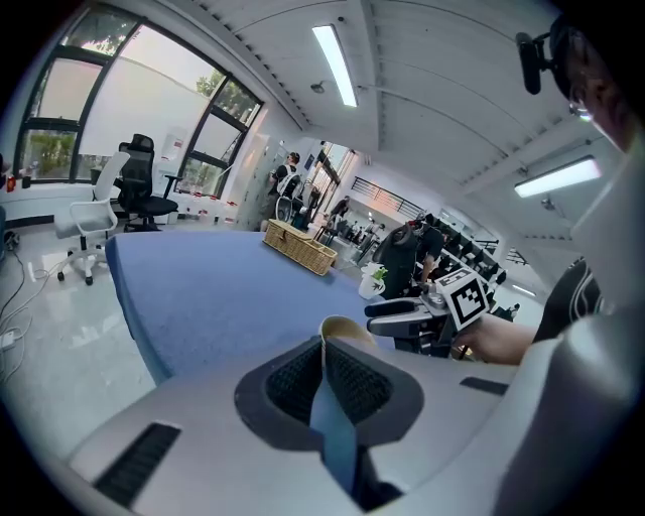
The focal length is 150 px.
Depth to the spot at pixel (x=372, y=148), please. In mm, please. Roughly 2731 mm.
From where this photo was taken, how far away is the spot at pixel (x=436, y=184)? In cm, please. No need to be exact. Approximately 255 cm.
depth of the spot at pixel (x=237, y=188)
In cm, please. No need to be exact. About 253 cm.
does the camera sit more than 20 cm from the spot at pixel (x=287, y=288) yes
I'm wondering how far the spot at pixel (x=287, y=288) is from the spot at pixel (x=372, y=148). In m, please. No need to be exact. Close to 3.59 m.
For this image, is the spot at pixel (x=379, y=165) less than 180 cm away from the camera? no
